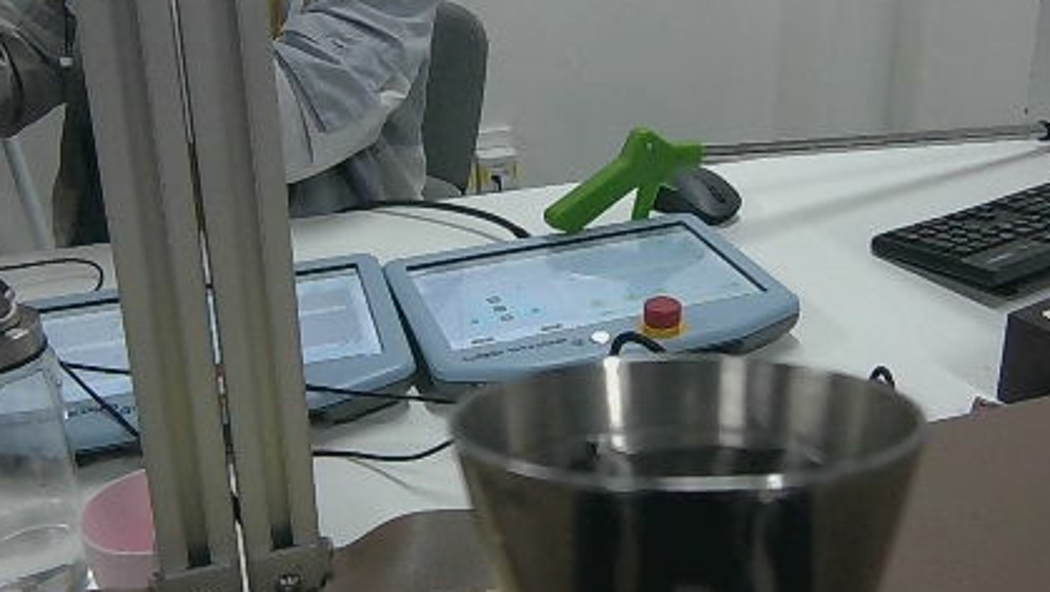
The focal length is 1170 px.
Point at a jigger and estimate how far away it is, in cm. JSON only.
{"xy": [690, 515], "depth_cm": 9.5}
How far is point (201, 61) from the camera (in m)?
0.404
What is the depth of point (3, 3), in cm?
123.3
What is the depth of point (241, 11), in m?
0.401
